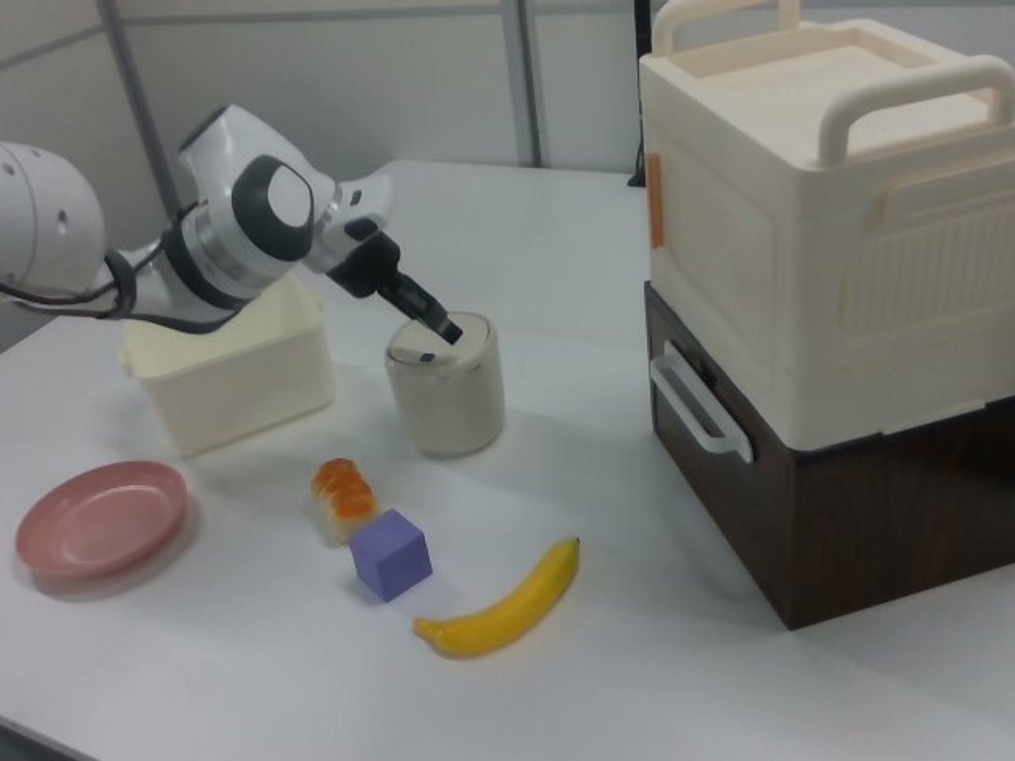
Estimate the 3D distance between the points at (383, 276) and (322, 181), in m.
0.115
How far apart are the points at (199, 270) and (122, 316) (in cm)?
7.7
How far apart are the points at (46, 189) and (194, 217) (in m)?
0.224
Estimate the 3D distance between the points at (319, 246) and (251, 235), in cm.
12.5
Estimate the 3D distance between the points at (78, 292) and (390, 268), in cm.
35.0
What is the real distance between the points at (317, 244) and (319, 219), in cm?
2.6
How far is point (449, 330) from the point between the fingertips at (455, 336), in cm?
2.4
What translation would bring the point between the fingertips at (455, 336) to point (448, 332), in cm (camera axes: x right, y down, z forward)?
-0.8, -0.4, -2.3
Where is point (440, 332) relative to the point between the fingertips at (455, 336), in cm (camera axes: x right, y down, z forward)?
-1.7, -0.5, -2.0
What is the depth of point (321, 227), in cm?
95.6
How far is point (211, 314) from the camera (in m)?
0.911
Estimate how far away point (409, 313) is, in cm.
106.0
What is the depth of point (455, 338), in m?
1.102
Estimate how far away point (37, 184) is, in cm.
64.8
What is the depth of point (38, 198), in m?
0.645
